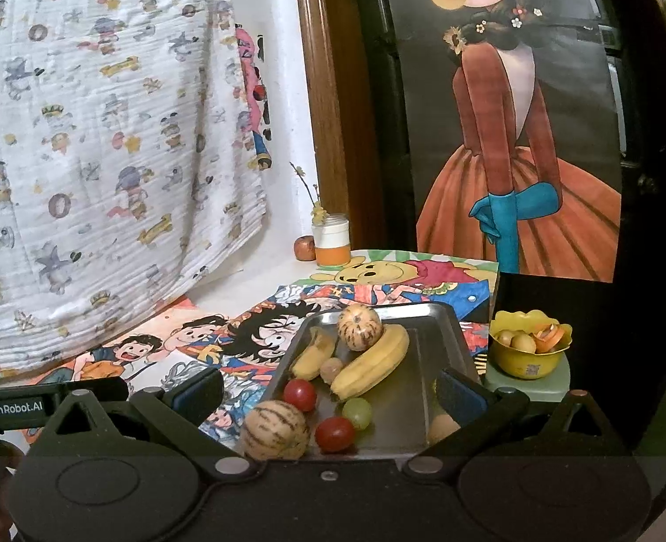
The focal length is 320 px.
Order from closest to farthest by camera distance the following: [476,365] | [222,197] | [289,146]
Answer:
[476,365], [222,197], [289,146]

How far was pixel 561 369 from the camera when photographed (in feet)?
2.043

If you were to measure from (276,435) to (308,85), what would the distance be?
30.18 inches

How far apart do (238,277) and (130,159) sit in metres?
0.339

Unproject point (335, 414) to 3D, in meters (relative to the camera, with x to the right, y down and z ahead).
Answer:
(0.003, 0.128, 0.277)

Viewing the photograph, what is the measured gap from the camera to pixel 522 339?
0.631 metres

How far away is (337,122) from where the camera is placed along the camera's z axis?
721 millimetres

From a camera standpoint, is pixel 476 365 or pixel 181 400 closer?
pixel 181 400

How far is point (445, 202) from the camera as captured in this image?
2.818 ft

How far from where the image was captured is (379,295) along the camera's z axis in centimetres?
50.1

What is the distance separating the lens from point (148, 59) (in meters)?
0.408

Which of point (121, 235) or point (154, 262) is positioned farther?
point (154, 262)

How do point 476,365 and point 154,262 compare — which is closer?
point 476,365

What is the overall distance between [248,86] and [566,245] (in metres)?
0.871

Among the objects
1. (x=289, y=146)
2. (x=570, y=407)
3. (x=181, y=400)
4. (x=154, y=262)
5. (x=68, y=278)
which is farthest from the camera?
(x=289, y=146)

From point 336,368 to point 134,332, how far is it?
0.357 metres

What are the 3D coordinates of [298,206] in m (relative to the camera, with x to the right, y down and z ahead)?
(-0.089, -0.165, 0.839)

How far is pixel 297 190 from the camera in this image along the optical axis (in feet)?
2.716

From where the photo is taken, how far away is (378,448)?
22.9cm

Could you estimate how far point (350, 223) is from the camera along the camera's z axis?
791 mm

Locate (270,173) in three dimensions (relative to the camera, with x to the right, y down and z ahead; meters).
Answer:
(-0.146, -0.230, 0.744)

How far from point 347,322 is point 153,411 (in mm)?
305

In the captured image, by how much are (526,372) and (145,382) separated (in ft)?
2.336
